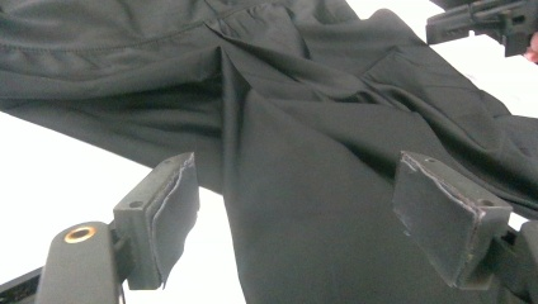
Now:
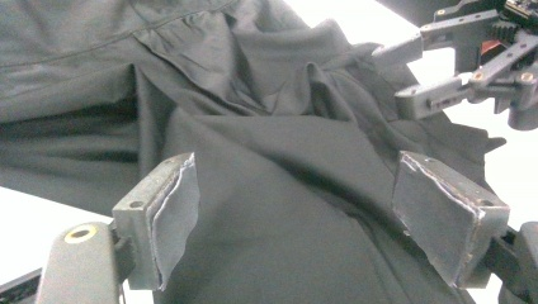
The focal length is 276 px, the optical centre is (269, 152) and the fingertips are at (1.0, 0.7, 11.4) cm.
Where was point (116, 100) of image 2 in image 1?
[201, 79]
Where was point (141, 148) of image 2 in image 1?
[225, 124]
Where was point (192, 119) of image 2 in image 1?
[266, 101]
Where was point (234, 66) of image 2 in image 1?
[297, 54]
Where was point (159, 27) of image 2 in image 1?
[226, 17]
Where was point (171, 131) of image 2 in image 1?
[248, 111]
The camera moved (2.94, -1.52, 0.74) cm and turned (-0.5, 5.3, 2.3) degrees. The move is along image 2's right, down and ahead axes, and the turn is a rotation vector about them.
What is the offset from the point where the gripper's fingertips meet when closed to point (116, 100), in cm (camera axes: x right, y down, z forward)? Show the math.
Same point in image 1: (201, 79)
Lens distortion: small
With the camera's turn undone = (201, 79) rotated by (0.5, -5.3, -2.3) degrees = (170, 78)
Disparity in x = 170 − 116 = 54 px
Pixels from centre = 170 − 269 = -99 px
Depth = (focal length × move right − pixels from centre × move ahead) / disparity = (276 × 2.94 − (-99) × 0.74) / 54 = (811.44 − (-73.26)) / 54 = 884.7 / 54 = 16.4 cm
Right of the camera = (x − centre x) × depth / focal length = (116 − 269) × 16.4 / 276 = -9.1 cm
Down from the camera = (y − centre y) × depth / focal length = (100 − 152) × 16.4 / 276 = -3.1 cm
From the fingertips = (right, down, depth) − fingertips = (-9.1, -3.1, 16.4) − (1.0, 0.7, 11.4) = (-10.1, -3.8, 5.0) cm
Between the fingers? no
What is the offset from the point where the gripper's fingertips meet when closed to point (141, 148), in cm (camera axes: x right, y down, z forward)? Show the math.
Same point in image 1: (225, 124)
Lens distortion: small
With the camera's turn undone = (225, 124) rotated by (0.5, -5.3, -2.3) degrees = (197, 123)
Disparity in x = 197 − 141 = 56 px
Pixels from centre = 197 − 269 = -72 px
Depth = (focal length × move right − pixels from centre × move ahead) / disparity = (276 × 2.94 − (-72) × 0.74) / 56 = (811.44 − (-53.28)) / 56 = 864.72 / 56 = 15.4 cm
Right of the camera = (x − centre x) × depth / focal length = (141 − 269) × 15.4 / 276 = -7.1 cm
Down from the camera = (y − centre y) × depth / focal length = (148 − 152) × 15.4 / 276 = -0.2 cm
From the fingertips = (right, down, depth) − fingertips = (-7.1, -0.2, 15.4) − (1.0, 0.7, 11.4) = (-8.1, -0.9, 4.0) cm
Between the fingers? no
